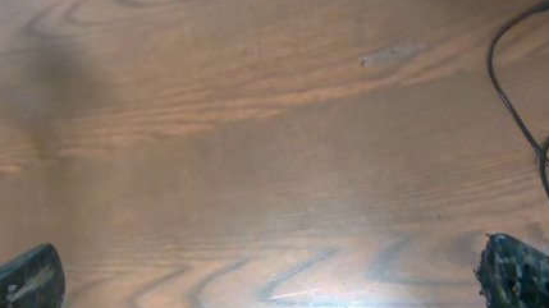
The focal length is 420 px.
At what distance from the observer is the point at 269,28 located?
57.0 cm

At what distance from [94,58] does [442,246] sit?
572 millimetres

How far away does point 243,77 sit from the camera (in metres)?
0.571

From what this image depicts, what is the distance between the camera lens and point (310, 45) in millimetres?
548

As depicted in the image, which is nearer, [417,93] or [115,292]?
[417,93]

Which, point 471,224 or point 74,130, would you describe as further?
point 74,130

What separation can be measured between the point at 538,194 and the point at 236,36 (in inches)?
16.46

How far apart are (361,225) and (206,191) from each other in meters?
0.208

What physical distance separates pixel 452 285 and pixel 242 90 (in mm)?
348

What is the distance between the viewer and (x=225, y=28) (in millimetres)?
590

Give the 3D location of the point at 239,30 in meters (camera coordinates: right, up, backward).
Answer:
(-0.049, 0.177, -0.583)

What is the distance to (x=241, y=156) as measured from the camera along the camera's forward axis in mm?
556

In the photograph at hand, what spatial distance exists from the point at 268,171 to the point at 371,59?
7.67 inches

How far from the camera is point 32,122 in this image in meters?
0.672

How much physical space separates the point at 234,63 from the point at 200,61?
0.180ft

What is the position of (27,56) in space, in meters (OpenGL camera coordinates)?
(-0.429, 0.169, -0.697)

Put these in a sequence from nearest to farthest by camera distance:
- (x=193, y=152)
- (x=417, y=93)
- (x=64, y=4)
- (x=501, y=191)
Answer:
(x=501, y=191) → (x=417, y=93) → (x=193, y=152) → (x=64, y=4)

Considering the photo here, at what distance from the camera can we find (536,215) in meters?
0.449

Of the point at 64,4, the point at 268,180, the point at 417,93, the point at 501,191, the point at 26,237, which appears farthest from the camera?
the point at 64,4

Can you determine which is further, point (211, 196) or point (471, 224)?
point (211, 196)

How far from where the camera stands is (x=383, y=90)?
20.19 inches

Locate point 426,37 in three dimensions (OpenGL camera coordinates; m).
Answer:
(0.186, 0.143, -0.506)

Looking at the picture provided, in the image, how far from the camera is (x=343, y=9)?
542 millimetres
